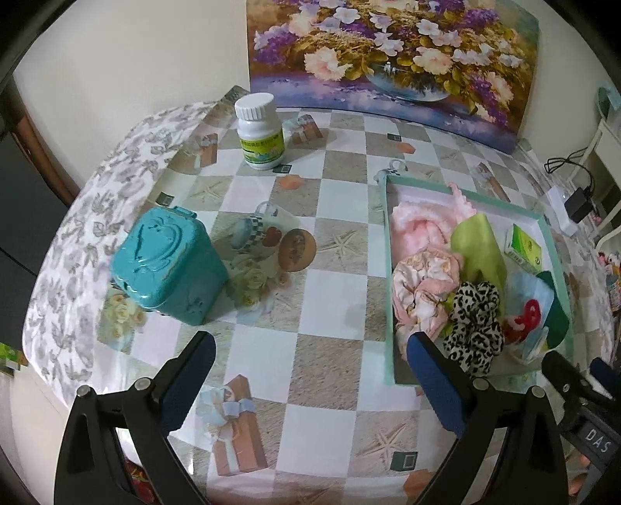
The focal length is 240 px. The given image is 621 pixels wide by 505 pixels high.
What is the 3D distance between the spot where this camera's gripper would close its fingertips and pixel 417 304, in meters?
0.100

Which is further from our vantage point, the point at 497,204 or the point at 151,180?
the point at 151,180

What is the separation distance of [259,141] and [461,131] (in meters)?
0.409

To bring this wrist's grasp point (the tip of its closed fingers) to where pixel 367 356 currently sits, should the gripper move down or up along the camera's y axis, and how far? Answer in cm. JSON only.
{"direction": "down", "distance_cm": 4.7}

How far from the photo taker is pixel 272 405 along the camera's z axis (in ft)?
0.595

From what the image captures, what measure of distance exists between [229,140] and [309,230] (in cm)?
24.2

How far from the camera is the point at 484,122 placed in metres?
0.324

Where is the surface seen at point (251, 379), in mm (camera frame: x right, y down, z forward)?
(-52, 101, 193)

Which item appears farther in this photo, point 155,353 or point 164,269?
point 155,353

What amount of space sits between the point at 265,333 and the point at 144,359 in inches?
5.62

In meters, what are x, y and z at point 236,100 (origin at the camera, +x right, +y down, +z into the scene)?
(-0.161, -0.369, 0.415)

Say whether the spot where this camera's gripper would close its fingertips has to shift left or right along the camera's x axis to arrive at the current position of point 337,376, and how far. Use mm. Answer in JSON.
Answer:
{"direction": "right", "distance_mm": 25}

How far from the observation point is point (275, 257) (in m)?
0.249

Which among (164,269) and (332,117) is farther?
(332,117)

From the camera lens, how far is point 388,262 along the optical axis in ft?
0.707

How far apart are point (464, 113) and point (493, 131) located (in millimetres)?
84

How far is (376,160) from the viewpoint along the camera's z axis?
0.316 meters

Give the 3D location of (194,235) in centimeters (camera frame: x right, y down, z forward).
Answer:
(-8.6, -2.3, 16.1)

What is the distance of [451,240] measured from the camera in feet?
0.660

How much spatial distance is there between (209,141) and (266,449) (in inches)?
17.43

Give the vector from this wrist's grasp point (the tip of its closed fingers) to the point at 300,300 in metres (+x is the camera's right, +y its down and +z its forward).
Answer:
(-0.008, -0.002, 0.097)

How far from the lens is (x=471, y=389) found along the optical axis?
0.061 m

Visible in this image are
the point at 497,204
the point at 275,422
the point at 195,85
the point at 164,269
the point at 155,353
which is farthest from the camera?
the point at 195,85

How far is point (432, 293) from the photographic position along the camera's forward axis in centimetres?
17.9

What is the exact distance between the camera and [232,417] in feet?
0.573

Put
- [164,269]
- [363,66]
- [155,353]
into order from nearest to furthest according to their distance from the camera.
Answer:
[164,269] → [155,353] → [363,66]

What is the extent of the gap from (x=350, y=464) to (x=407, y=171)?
0.360m
